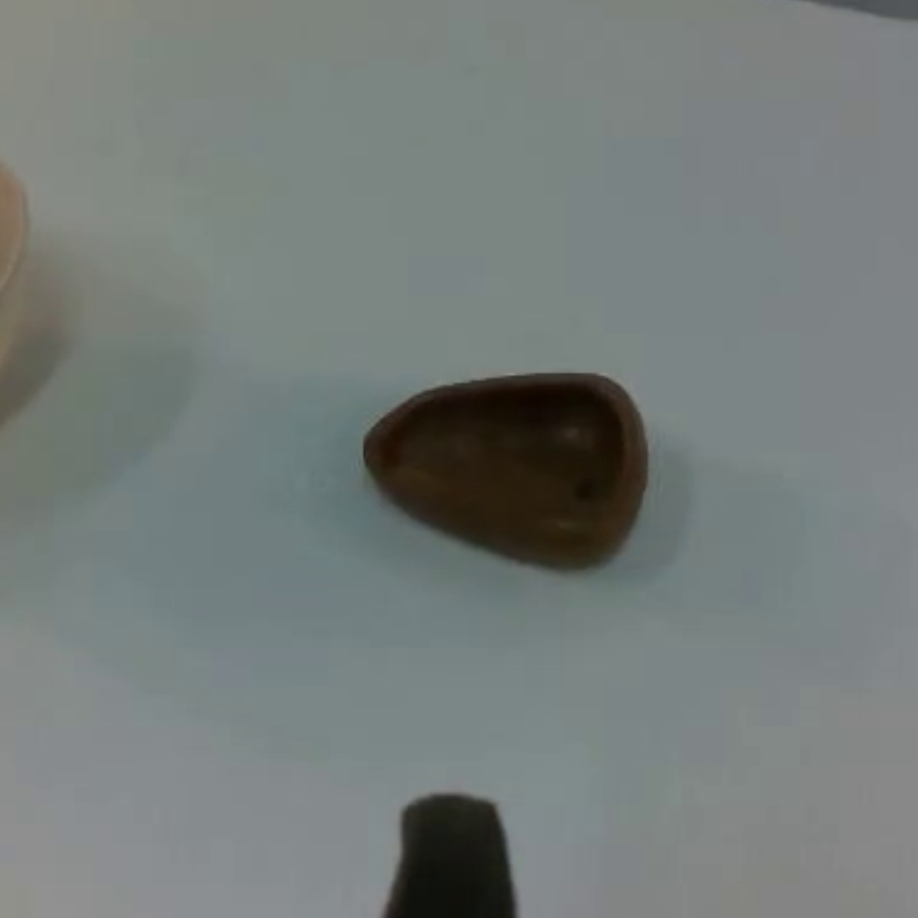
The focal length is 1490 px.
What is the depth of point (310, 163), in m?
0.64
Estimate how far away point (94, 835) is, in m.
0.43
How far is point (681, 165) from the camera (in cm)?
62.8
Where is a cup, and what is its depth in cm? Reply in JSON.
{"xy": [509, 467], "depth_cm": 51.4}
